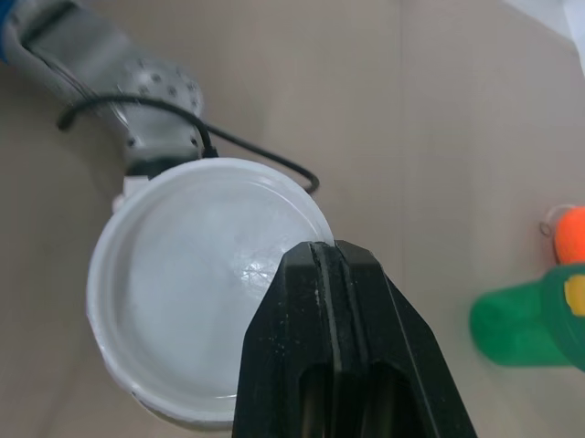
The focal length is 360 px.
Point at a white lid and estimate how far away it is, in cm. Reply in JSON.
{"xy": [187, 255], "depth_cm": 10.1}
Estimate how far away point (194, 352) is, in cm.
9.5
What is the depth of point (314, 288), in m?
0.068
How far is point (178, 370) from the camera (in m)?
0.092
